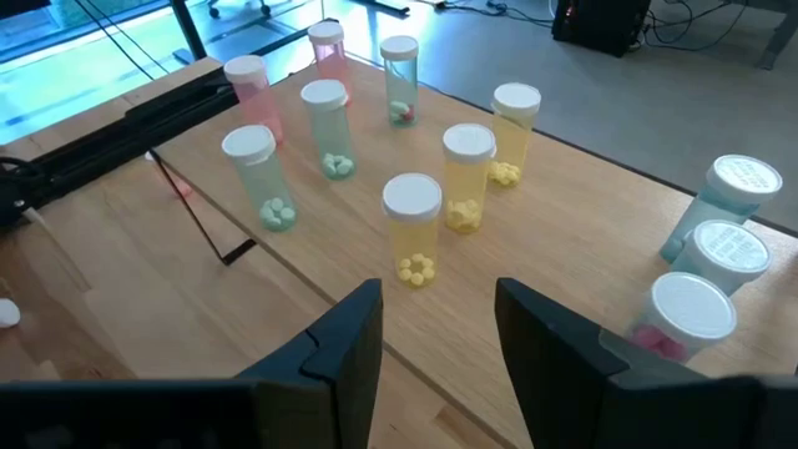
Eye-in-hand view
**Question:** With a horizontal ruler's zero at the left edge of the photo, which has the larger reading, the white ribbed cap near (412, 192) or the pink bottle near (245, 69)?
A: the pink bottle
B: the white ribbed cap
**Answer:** B

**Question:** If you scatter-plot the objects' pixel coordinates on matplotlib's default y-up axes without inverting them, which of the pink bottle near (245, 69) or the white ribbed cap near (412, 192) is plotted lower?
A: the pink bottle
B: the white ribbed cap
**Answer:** A

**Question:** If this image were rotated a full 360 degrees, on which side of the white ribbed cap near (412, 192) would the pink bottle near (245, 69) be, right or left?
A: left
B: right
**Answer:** A

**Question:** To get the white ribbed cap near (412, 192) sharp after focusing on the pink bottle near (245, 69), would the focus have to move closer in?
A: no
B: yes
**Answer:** B

